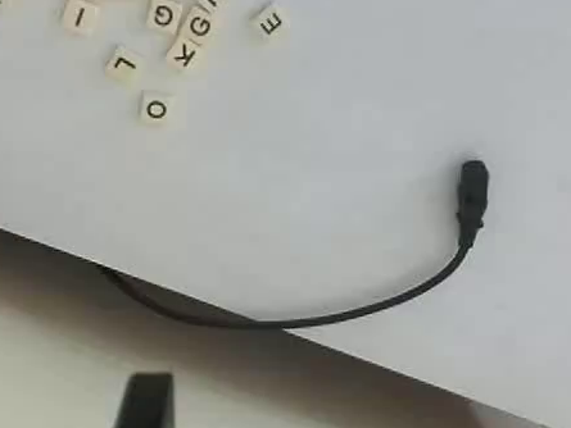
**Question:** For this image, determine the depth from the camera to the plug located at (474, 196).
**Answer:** 64.2 cm.

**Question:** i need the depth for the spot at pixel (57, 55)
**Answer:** 57.5 cm.

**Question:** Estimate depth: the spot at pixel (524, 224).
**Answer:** 67.4 cm.

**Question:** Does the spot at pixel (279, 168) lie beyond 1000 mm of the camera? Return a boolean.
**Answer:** False

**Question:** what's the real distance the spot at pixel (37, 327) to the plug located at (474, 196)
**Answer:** 30.6 cm.

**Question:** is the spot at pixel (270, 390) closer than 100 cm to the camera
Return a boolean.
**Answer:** True

